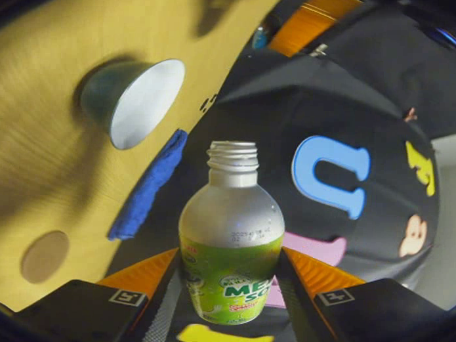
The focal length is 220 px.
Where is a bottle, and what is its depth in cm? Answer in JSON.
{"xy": [230, 218], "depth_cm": 10.7}
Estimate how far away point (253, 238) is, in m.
0.11
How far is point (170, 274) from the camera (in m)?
0.11
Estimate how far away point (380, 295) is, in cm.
6.4
